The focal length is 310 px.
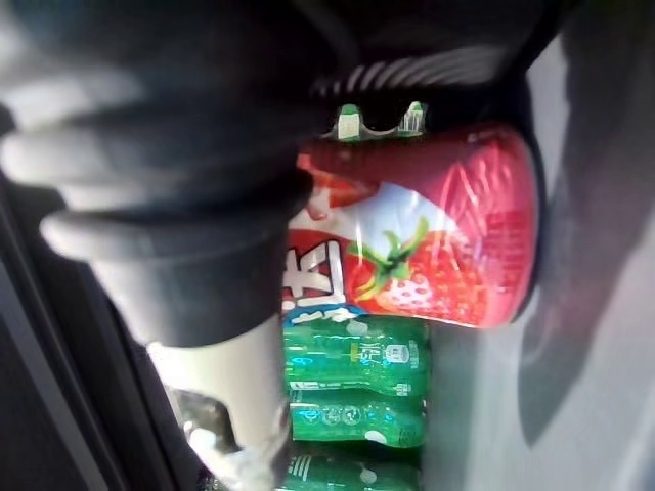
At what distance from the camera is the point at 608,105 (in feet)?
0.201

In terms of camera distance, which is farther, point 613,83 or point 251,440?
point 251,440

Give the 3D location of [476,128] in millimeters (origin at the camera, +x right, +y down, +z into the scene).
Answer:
(42, -35, 84)

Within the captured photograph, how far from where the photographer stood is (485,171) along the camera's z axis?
0.275 ft

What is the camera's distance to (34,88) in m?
0.045

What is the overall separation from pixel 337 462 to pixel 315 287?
12.62 inches

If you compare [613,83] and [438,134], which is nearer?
[613,83]

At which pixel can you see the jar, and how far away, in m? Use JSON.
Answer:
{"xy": [430, 246], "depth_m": 0.091}

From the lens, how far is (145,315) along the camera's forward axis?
6.8 centimetres

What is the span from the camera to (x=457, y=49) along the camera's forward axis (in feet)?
0.227

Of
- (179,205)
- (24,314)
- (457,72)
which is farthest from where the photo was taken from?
(24,314)

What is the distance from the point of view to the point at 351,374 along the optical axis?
27.1 cm

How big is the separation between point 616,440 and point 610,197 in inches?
2.01

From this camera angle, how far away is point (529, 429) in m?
0.101

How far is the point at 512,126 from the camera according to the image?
88 mm

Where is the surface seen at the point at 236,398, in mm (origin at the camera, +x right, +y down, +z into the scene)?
(-20, 35, 76)

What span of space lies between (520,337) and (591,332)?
0.035 metres

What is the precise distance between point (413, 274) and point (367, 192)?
0.094 feet
